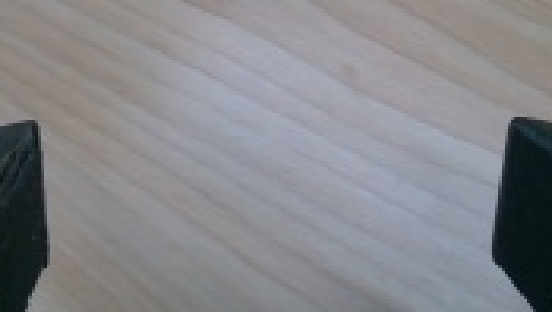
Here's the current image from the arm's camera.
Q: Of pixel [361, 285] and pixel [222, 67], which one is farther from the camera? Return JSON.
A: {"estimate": "pixel [222, 67]"}
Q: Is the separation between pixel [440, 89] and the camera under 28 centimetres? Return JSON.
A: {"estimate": true}
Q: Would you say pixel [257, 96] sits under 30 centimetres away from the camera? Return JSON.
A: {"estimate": true}
